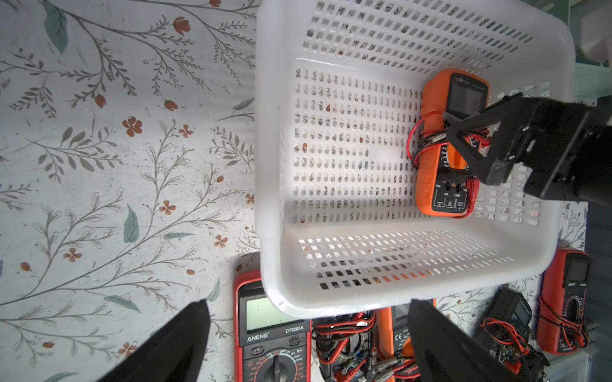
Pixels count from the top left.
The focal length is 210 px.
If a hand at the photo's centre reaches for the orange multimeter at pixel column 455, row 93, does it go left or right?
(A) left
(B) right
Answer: (B) right
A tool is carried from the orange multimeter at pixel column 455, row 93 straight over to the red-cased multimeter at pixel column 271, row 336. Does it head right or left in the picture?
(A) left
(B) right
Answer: (A) left
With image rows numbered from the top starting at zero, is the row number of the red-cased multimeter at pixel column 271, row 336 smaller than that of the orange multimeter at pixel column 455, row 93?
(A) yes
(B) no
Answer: (B) no
